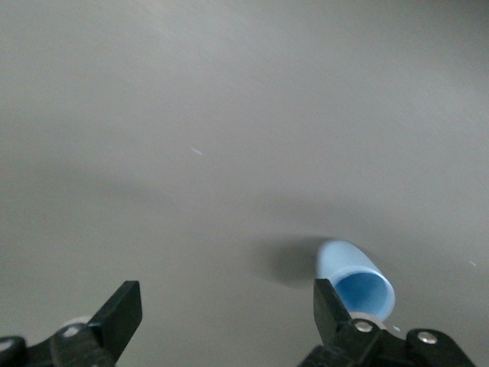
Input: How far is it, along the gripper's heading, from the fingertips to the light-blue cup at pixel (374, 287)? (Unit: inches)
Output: The forward distance from the fingertips along the approach axis to the light-blue cup at pixel (374, 287) is 8.5 inches.
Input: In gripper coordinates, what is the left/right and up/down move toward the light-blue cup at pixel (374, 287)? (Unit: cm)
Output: The alignment correction needed for the light-blue cup at pixel (374, 287) in the end effector's frame is 17.8 centimeters to the right and 8.9 centimeters down.
